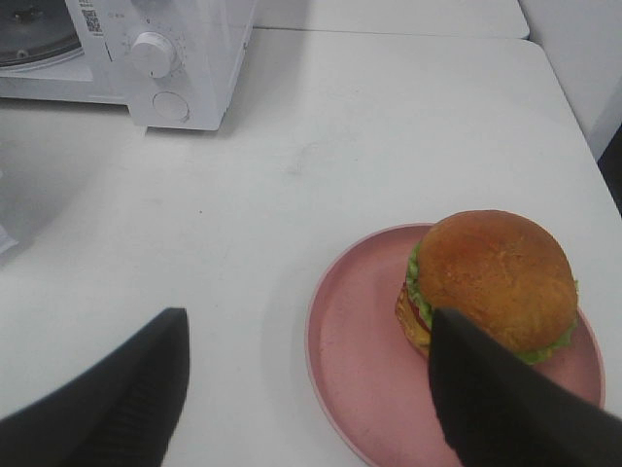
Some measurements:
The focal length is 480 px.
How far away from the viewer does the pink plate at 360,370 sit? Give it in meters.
0.348 metres

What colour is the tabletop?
White.

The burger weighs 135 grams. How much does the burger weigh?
The burger weighs 135 grams.

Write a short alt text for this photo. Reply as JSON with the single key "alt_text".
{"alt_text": "A burger on a pink plate on a white table, with part of a microwave-like appliance behind it and two dark gripper fingers in front."}

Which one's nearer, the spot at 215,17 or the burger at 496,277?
the burger at 496,277

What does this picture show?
Two dark gripper fingers reach over a white table where a burger sits on a pink plate, with part of a white appliance with knobs at the back.

